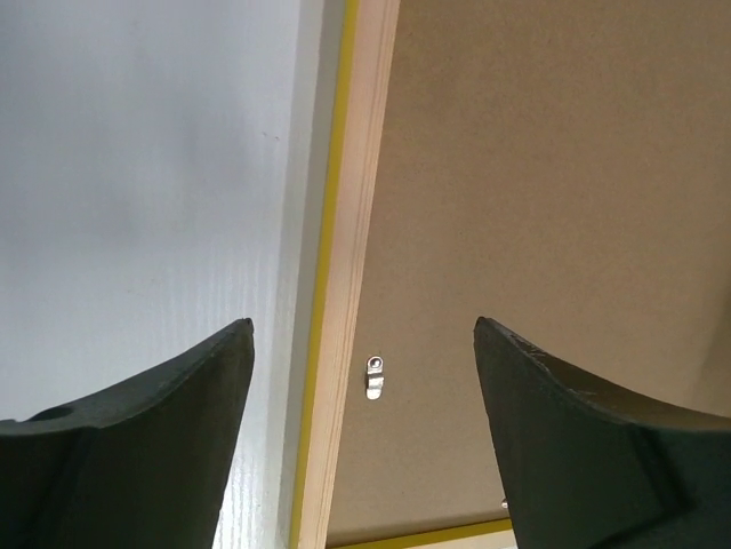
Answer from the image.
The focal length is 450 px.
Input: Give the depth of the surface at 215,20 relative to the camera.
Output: 16.0cm
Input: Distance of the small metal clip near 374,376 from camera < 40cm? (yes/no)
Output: yes
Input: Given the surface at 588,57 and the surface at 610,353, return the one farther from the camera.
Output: the surface at 610,353
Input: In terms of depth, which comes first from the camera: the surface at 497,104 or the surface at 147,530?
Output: the surface at 147,530
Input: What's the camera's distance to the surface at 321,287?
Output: 19.2cm
